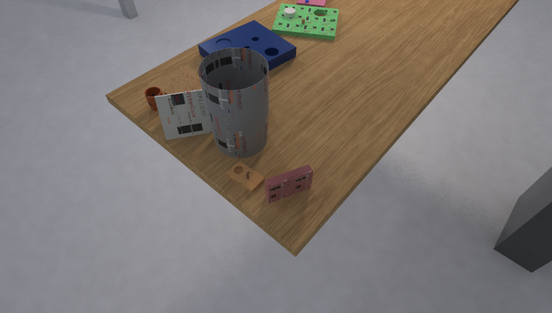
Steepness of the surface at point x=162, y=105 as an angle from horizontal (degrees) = 69
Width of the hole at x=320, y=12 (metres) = 0.046
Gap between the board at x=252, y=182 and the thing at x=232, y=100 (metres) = 0.014
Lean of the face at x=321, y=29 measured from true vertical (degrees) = 90
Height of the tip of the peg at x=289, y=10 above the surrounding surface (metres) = 0.014
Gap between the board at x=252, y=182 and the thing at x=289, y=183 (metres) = 0.026
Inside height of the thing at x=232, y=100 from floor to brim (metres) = 0.198
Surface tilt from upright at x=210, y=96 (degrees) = 1
